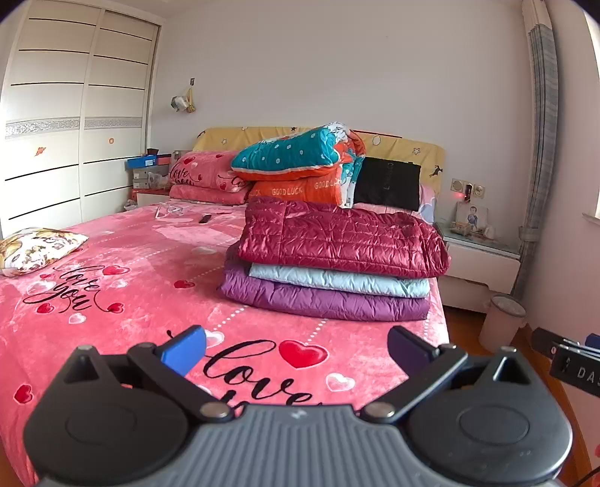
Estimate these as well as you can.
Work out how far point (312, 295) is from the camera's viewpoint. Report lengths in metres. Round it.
Around 0.6 m
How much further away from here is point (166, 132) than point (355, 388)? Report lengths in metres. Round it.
Around 1.8 m
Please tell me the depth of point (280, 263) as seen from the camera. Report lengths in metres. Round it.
Around 0.6 m
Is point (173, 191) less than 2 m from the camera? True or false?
True
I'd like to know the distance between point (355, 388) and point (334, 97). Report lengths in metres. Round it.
Around 1.8 m
